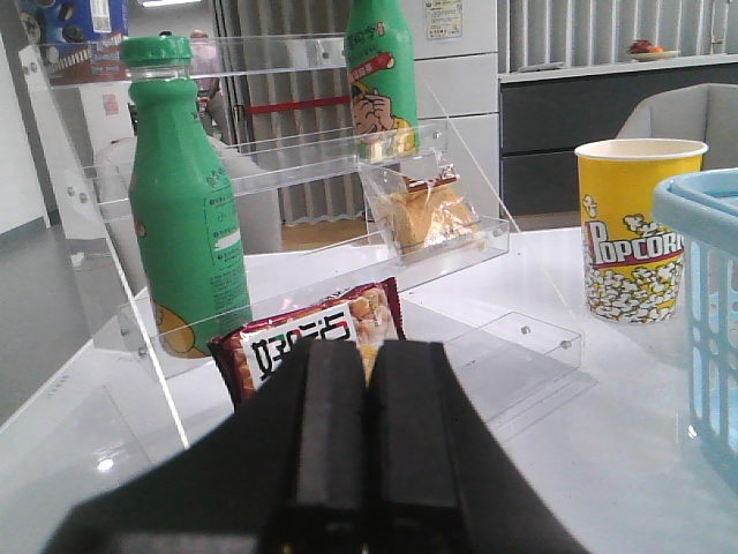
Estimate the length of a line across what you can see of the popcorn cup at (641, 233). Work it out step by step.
Physical size ≈ 19.8 cm
Opposite edges: (641, 139), (641, 322)
Size in pixels = 322 - 139 = 183 px
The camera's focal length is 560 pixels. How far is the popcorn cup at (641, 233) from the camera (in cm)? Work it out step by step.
Depth = focal length × physical size / size in pixels = 560 × 19.8 / 183 = 60.6 cm
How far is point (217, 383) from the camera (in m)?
0.555
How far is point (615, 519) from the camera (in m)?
0.349
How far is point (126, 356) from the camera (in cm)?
62.6
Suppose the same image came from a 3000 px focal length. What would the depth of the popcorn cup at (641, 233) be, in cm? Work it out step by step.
Depth = focal length × physical size / size in pixels = 3000 × 19.8 / 183 = 324.6 cm
